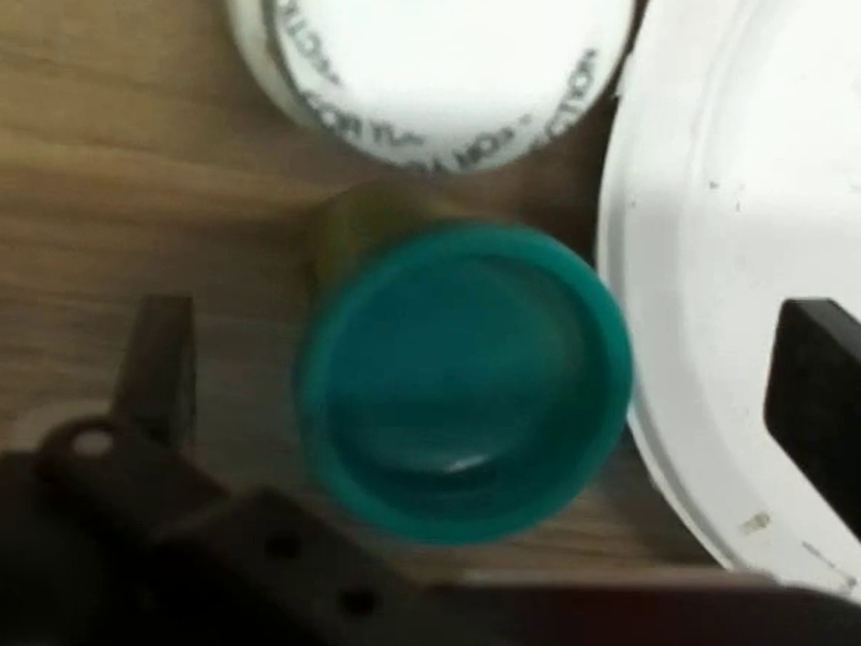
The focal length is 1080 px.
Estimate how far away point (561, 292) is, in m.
0.159
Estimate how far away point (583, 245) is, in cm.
21.3
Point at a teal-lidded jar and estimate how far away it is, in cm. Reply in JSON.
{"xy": [461, 383], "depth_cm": 16.3}
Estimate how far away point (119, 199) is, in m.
0.201
